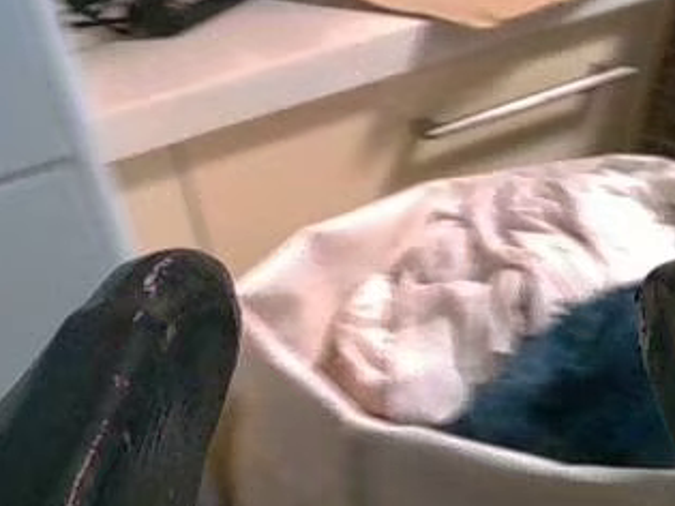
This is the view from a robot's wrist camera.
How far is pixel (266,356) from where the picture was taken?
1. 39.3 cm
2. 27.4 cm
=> 1
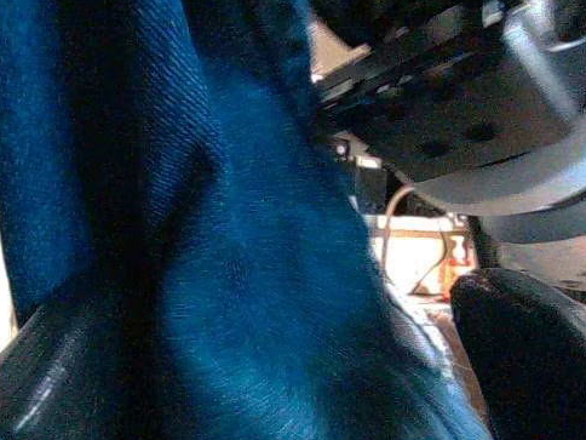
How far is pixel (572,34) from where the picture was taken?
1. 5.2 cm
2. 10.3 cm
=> 2
